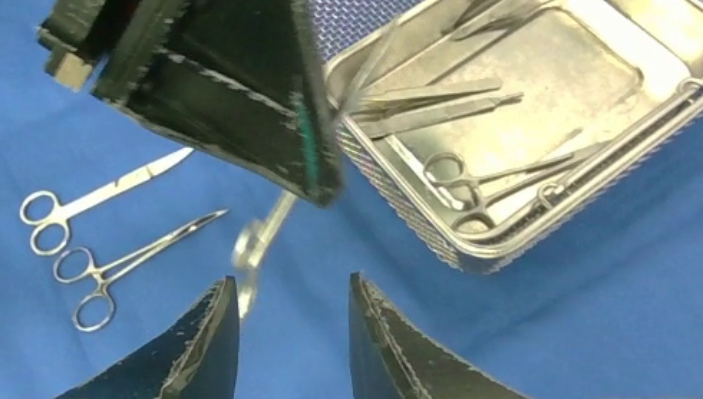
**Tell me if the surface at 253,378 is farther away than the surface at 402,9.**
No

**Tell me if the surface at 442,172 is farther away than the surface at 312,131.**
Yes

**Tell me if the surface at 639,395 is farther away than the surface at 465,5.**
No

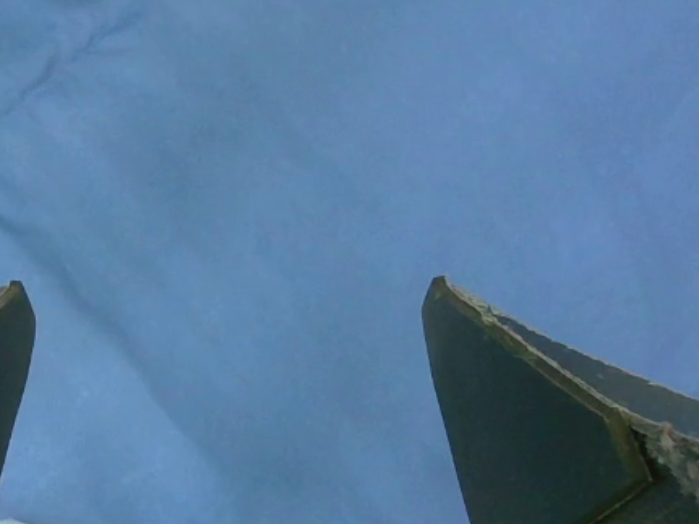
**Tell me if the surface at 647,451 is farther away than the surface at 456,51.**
No

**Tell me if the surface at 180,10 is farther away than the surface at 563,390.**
Yes

